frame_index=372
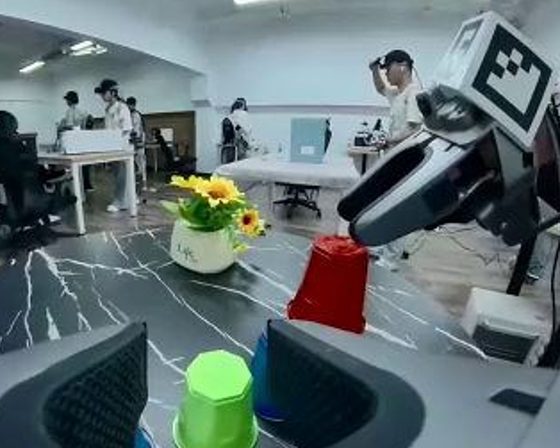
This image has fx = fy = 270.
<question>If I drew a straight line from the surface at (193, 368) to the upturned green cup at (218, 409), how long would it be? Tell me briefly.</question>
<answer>~3.6 cm</answer>
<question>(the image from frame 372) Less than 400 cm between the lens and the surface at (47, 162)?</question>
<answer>Yes</answer>
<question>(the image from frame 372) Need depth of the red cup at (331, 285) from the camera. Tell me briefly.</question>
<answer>That's 23.2 cm.</answer>
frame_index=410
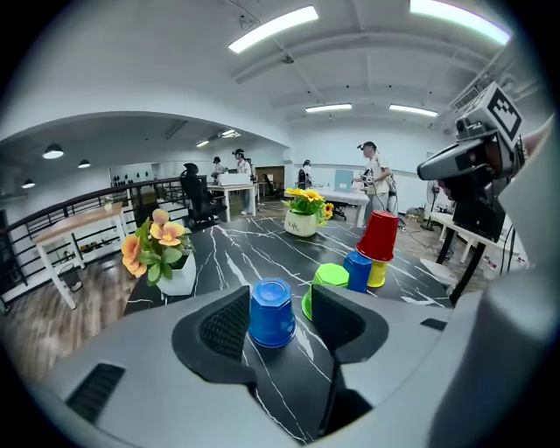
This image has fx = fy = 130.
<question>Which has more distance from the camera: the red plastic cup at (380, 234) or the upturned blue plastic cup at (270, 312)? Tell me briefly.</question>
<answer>The red plastic cup is more distant.</answer>
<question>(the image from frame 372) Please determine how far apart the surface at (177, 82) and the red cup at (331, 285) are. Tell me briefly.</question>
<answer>approx 587.0 cm</answer>
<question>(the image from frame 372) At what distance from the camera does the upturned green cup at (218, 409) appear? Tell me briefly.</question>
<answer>I'd say 16.8 cm.</answer>
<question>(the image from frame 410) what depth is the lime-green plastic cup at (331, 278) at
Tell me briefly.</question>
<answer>That's 16.6 cm.</answer>
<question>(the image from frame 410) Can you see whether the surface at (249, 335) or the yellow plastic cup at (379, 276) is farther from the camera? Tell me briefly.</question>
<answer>I'd go with the yellow plastic cup at (379, 276).</answer>
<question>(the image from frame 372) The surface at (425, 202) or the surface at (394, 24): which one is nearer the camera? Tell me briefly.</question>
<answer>The surface at (425, 202), it seems.</answer>
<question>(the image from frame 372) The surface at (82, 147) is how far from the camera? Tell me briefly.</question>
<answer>That's 222.6 cm.</answer>
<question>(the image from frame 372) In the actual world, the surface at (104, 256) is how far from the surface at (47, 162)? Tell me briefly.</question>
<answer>Straight line: 258.4 cm.</answer>
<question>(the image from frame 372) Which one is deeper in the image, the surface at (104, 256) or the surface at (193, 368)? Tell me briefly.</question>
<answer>The surface at (104, 256) is further away.</answer>
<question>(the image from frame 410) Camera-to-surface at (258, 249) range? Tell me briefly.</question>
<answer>Looks like 38.1 cm.</answer>
